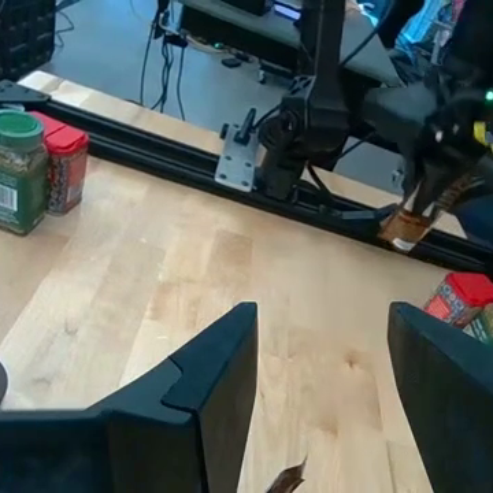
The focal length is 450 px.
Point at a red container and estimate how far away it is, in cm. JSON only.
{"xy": [65, 137], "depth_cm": 42.5}
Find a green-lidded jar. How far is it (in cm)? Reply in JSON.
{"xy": [13, 155], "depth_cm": 37.2}
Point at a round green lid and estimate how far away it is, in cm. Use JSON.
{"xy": [13, 128], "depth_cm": 36.8}
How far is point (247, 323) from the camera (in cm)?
9.1
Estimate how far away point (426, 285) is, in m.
0.611
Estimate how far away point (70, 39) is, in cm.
279.7
